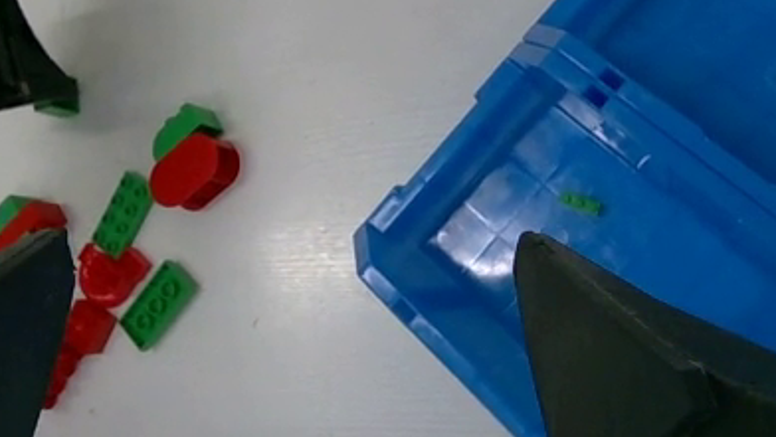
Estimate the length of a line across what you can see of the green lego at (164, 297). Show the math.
True span ≈ 6.7 cm
Edge pixels: (132, 339), (185, 270)
Span in pixels = √((185 − 132)² + (339 − 270)²) = 87 px
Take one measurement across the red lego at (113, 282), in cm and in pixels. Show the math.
True span ≈ 3.6 cm
Edge pixels: (111, 307), (115, 260)
Span in pixels = √((115 − 111)² + (307 − 260)²) = 47 px
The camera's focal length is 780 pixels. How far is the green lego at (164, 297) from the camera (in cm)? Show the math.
Depth = focal length × true span ÷ span in pixels = 780 × 6.7 ÷ 87 = 60.1 cm
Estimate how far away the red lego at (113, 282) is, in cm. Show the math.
Depth = focal length × true span ÷ span in pixels = 780 × 3.6 ÷ 47 = 59.7 cm
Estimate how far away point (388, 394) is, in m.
0.502
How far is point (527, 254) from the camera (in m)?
0.143
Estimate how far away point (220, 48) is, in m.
0.599
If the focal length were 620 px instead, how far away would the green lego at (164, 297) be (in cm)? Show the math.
Depth = focal length × true span ÷ span in pixels = 620 × 6.7 ÷ 87 = 47.7 cm
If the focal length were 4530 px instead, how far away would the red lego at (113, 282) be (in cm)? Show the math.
Depth = focal length × true span ÷ span in pixels = 4530 × 3.6 ÷ 47 = 347.0 cm
